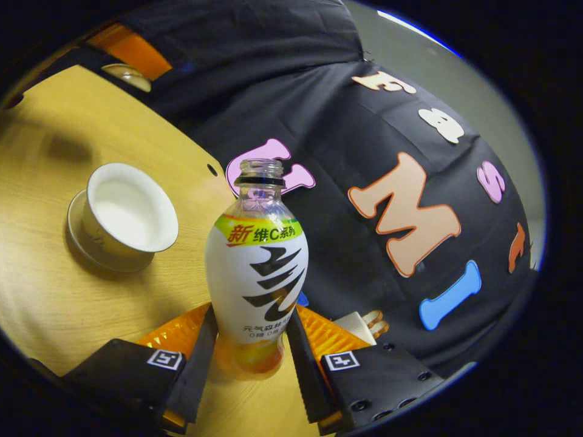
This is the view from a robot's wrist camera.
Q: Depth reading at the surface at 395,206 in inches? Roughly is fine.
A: 20
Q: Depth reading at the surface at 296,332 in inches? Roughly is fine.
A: 4
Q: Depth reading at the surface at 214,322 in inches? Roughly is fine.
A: 4
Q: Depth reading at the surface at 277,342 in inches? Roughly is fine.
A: 4
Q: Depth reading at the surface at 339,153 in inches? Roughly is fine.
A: 25
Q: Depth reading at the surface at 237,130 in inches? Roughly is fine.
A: 28
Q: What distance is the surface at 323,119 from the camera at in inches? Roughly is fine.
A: 26
